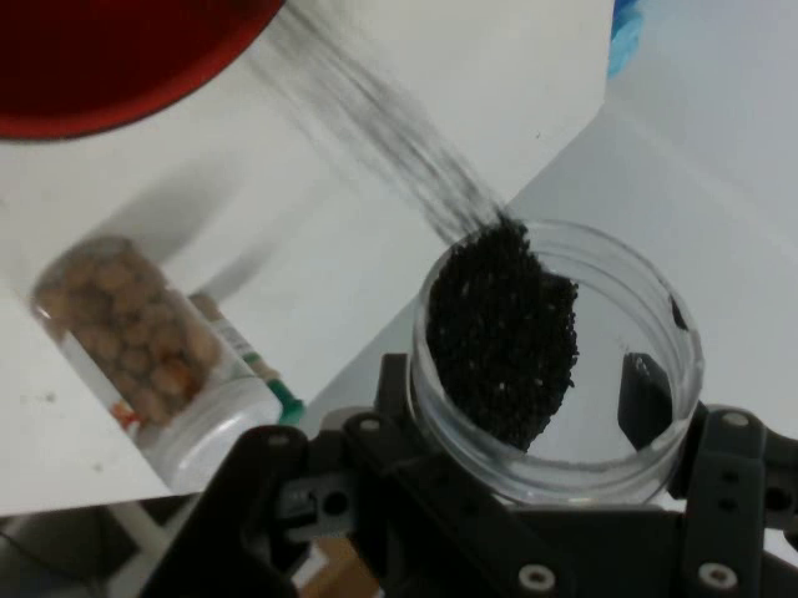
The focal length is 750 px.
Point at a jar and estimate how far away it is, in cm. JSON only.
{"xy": [176, 386], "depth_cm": 35.4}
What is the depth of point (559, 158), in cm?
120.3
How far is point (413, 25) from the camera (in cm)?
44.9
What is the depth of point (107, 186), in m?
0.364
